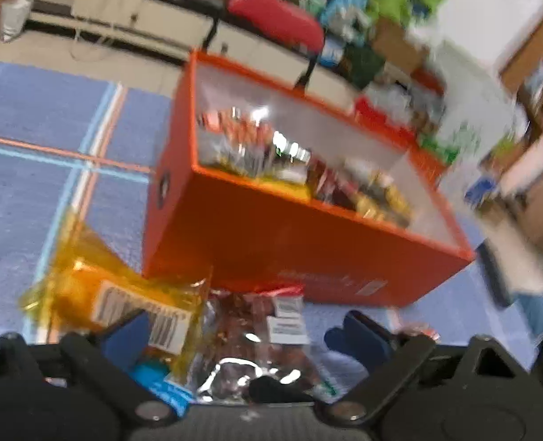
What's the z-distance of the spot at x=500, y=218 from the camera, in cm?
250.1 cm.
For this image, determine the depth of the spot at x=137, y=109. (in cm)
34.0 cm.
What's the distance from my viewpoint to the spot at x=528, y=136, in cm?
240.7 cm.
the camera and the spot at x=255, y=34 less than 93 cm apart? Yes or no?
No.
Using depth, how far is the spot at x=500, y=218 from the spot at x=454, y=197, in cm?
89.0 cm.
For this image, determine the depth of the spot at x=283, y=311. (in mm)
215 mm.
